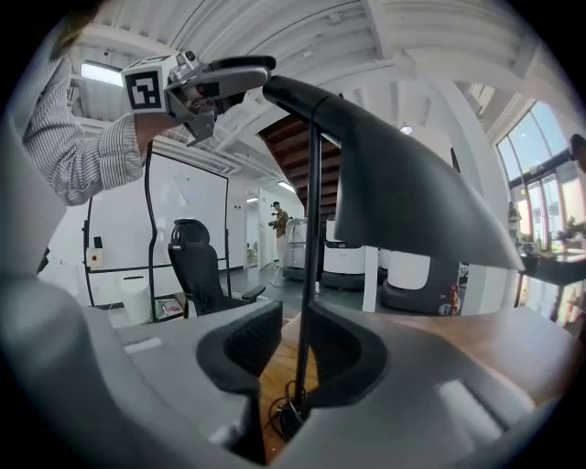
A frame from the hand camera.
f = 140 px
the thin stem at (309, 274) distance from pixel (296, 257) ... 2.22 meters
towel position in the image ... no towel in view
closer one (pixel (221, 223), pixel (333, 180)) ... pixel (221, 223)
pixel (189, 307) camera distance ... 0.71 meters
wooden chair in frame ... no
